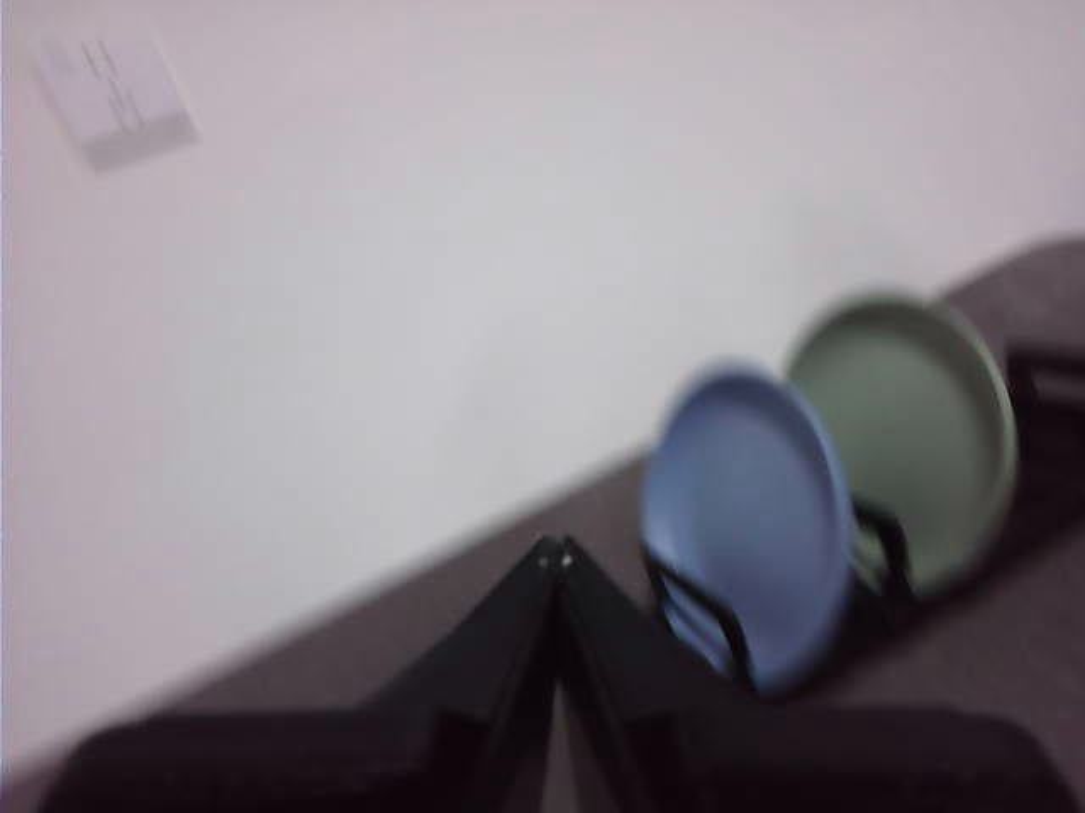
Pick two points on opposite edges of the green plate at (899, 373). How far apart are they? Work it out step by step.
Actual span ≈ 17.9 cm
Edges: (852, 300), (988, 542)
Span in the image = √((988 − 852)² + (542 − 300)²) = 278 px
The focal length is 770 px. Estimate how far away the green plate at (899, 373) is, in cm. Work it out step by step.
Depth = focal length × actual span ÷ span in the image = 770 × 17.9 ÷ 278 = 49.6 cm
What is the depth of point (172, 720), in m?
0.057
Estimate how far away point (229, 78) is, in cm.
63.5
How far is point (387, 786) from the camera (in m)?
0.052
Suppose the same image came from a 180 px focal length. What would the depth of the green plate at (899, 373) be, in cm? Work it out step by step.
Depth = focal length × actual span ÷ span in the image = 180 × 17.9 ÷ 278 = 11.6 cm
